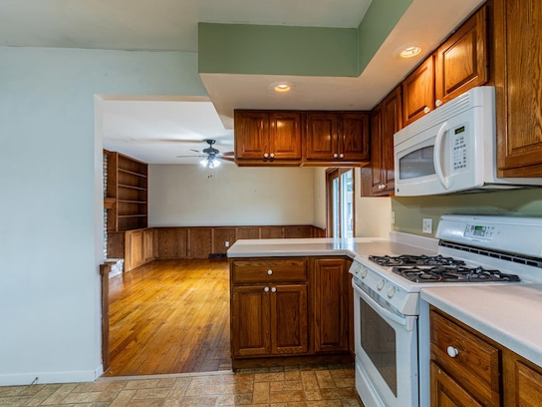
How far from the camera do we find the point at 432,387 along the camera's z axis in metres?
1.08

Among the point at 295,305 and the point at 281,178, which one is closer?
the point at 295,305

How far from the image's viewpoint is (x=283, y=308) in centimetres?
223

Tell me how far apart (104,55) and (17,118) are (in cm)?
75

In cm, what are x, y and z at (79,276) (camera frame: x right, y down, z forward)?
(-137, 53, 220)

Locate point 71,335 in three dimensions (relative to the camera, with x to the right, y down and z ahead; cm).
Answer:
(-143, 95, 219)

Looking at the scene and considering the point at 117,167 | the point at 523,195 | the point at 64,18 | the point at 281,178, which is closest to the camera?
the point at 523,195

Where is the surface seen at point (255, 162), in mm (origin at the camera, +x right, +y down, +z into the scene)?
(-128, -349, 2567)

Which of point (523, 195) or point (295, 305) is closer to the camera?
point (523, 195)

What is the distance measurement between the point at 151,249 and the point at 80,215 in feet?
17.4

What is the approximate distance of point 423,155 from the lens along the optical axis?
5.30 ft

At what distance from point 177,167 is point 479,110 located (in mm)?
7189

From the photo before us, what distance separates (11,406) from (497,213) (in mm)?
3031

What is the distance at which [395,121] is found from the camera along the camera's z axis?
209cm

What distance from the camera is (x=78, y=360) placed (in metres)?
2.19

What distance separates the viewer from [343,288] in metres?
2.23

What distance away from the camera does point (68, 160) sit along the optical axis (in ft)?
7.20

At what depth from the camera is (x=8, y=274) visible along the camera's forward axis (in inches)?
86.0

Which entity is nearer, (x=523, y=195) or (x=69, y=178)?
(x=523, y=195)

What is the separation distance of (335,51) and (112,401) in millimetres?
2619

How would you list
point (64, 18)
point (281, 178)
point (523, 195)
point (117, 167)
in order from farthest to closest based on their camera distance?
point (281, 178) > point (117, 167) > point (64, 18) > point (523, 195)

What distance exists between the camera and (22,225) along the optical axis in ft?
7.17

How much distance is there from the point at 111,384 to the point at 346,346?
1.69 metres
